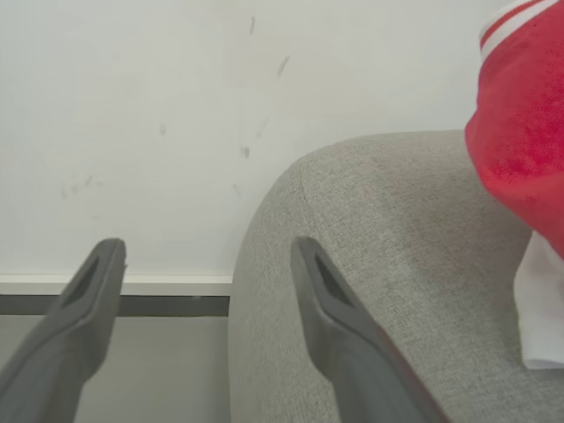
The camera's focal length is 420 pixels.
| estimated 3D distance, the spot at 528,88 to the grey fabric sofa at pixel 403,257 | 8.1 cm. |
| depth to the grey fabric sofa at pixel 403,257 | 19.8 cm. |
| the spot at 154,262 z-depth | 51.7 cm. |
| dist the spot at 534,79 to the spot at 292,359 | 14.8 cm. |
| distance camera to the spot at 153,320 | 54.9 cm. |
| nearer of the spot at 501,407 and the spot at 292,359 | The spot at 501,407. |
